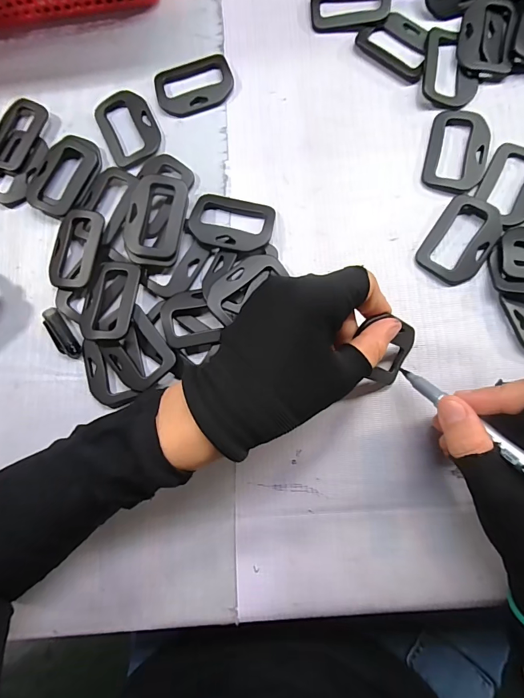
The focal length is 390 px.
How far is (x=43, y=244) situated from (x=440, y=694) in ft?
1.744

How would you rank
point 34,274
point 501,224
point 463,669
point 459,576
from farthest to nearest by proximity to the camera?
point 463,669 → point 34,274 → point 501,224 → point 459,576

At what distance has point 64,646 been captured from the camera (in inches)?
38.91

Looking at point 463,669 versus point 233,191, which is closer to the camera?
point 233,191

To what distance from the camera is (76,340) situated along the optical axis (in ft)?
0.936

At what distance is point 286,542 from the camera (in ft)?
0.852

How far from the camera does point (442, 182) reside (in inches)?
11.16

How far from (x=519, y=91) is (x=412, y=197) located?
11.5 cm

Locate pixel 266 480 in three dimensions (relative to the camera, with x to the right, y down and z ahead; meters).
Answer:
(0.003, 0.090, 0.266)

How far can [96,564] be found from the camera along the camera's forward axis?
0.878 feet

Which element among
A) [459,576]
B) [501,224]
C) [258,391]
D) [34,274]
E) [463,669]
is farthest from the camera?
[463,669]

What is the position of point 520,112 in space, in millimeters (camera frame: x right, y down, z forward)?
(190, -175, 287)

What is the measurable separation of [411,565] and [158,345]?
0.223 meters

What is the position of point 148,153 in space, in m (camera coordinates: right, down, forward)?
(-0.089, -0.155, 0.308)

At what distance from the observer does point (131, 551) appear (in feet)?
0.878

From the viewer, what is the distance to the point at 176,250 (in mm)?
284

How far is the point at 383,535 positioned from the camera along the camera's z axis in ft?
0.840

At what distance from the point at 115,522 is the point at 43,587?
0.064m

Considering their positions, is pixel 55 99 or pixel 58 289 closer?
pixel 58 289

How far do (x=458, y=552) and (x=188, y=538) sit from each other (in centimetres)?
17.5

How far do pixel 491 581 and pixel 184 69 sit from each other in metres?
0.432

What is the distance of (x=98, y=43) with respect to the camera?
327 mm

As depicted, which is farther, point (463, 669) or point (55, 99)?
point (463, 669)
